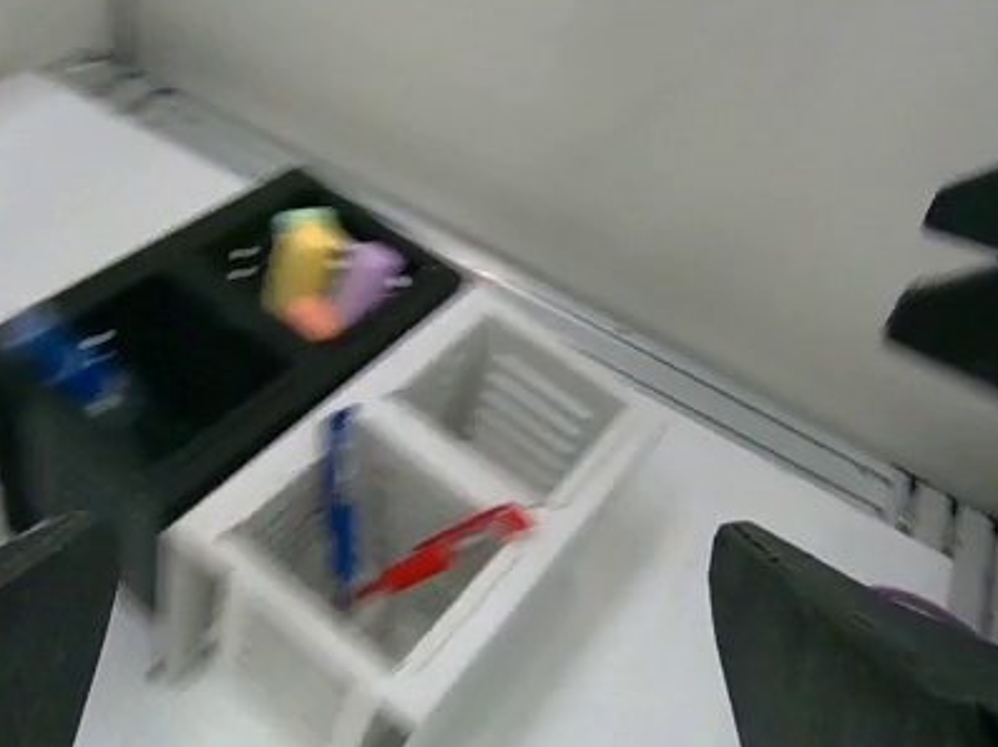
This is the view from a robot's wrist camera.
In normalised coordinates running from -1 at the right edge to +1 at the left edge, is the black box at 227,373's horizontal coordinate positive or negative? Positive.
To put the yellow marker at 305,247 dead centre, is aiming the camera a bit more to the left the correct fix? Yes.
